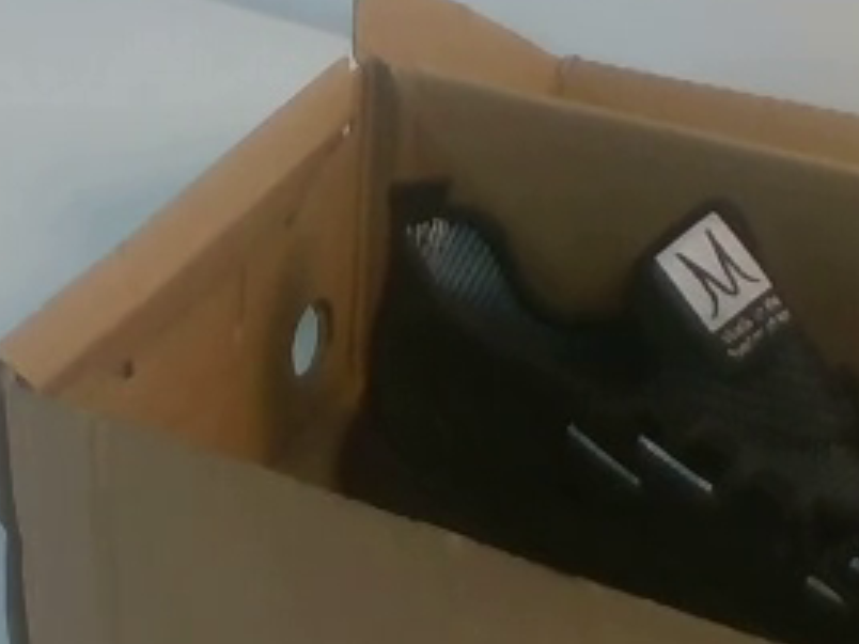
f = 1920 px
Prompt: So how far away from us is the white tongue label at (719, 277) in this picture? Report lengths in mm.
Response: Approx. 556 millimeters

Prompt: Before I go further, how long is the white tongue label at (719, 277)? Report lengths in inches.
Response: Approx. 1.5 inches

